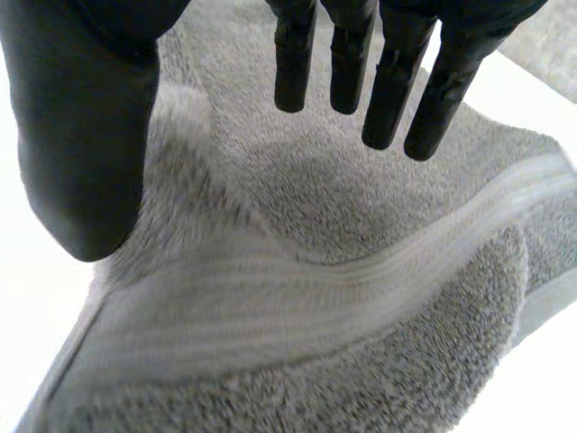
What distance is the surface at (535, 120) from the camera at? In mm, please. I'd estimate 460 millimetres.
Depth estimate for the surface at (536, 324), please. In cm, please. Looks like 20.3 centimetres.
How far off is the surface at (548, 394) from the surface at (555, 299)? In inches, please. Straight line: 2.5 inches.
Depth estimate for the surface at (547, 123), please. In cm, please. The camera is 46.7 centimetres from the surface at (547, 123).
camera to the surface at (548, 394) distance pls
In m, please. Roughly 0.180 metres from the viewpoint.
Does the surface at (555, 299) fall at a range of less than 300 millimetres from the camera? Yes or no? yes
